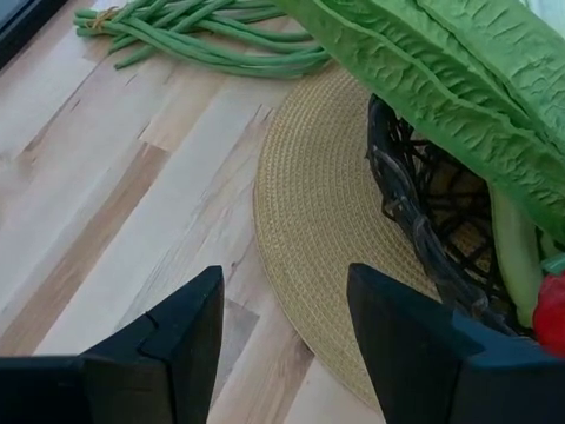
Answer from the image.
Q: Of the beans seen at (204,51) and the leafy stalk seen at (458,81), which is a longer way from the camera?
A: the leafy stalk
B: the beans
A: B
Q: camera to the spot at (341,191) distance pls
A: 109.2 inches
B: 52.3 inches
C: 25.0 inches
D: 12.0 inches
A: D
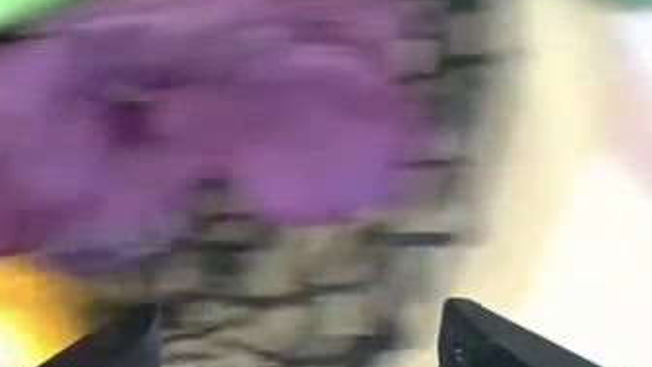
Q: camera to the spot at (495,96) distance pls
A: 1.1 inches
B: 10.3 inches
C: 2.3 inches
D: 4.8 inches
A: B
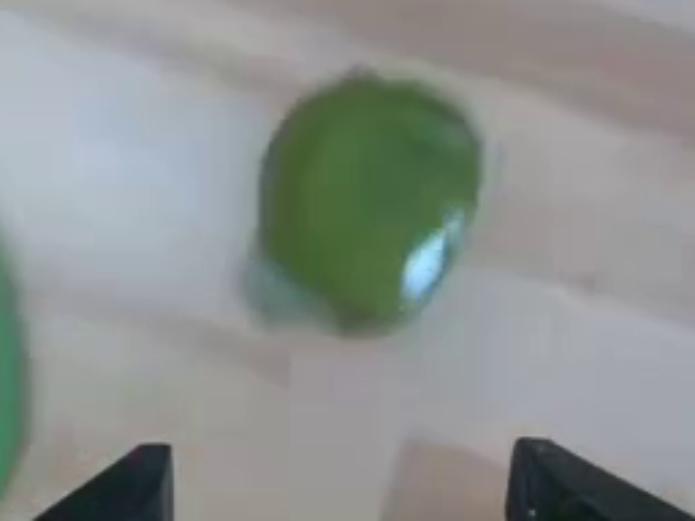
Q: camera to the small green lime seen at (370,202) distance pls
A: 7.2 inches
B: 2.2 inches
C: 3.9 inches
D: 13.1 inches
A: A
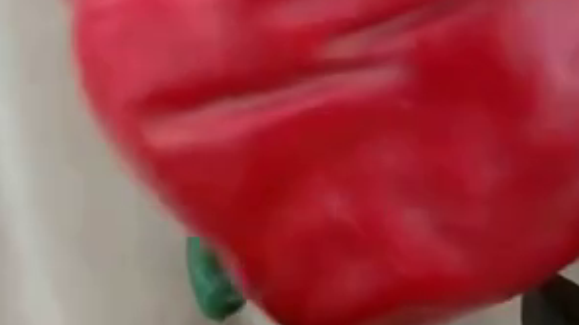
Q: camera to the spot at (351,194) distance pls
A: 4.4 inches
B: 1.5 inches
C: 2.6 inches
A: C
